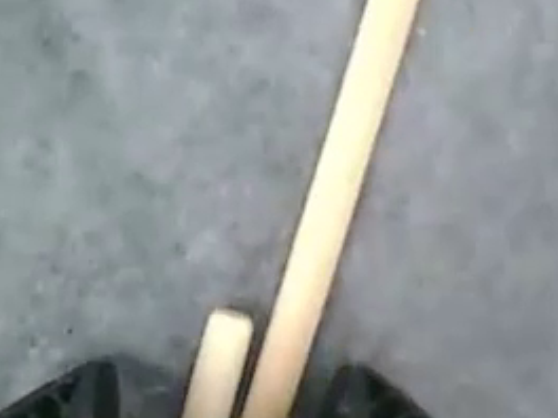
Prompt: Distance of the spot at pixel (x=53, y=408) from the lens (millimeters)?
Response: About 107 mm

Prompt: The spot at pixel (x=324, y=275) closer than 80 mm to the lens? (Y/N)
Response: N

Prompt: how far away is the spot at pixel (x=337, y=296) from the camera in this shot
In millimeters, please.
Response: About 122 mm

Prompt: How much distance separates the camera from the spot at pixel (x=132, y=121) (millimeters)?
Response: About 112 mm

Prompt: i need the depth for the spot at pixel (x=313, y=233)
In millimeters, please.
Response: About 118 mm

